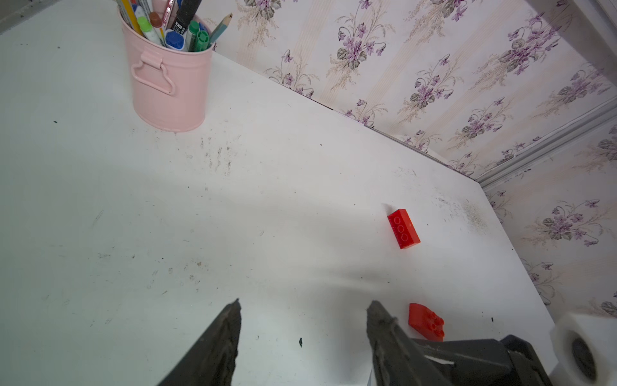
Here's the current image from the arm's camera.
Would taping a card over the right half of the image leave the pink cup mostly uncovered? -> Yes.
Sweeping right in the camera image, does the gripper travel toward or away from the pink cup? -> Away from.
